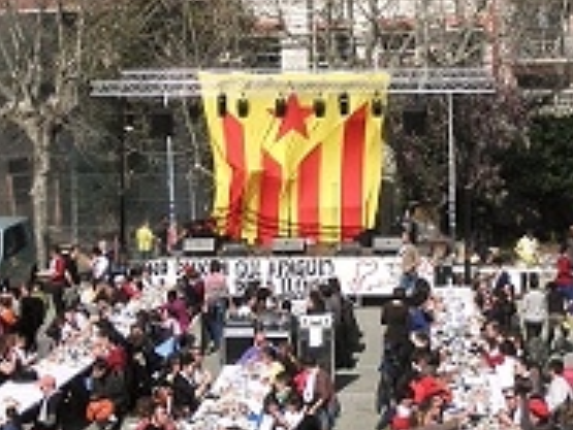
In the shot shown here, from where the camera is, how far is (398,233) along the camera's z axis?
139 ft

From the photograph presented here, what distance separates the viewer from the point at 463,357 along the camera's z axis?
69.9ft

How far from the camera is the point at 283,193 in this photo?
3601 centimetres

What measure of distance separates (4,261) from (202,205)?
40.3 feet

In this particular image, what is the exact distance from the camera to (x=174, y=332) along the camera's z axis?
25665 millimetres

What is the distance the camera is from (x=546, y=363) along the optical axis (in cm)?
2243

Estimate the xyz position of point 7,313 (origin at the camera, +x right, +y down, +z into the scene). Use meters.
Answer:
(-4.23, 1.50, 26.71)

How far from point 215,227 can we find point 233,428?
19.5m

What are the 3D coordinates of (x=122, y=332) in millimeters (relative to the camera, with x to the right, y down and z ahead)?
(-2296, 1646, 24670)

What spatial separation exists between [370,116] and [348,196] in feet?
5.92

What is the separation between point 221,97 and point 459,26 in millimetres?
11150

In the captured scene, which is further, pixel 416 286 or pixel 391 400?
pixel 416 286

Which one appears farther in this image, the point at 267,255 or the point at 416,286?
the point at 267,255

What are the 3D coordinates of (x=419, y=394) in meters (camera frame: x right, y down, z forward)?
(1.41, 1.91, 18.85)

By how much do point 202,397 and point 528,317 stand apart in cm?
867

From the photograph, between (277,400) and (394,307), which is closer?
(277,400)

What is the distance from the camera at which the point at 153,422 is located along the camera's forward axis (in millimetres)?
17508

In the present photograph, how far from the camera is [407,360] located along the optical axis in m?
22.4

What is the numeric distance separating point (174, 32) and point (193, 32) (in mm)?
1051

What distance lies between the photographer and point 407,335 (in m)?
23.8

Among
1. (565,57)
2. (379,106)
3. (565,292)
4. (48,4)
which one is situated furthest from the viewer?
(565,57)

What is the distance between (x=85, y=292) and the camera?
3093cm

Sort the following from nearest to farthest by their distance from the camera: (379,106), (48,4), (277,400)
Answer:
(277,400)
(379,106)
(48,4)
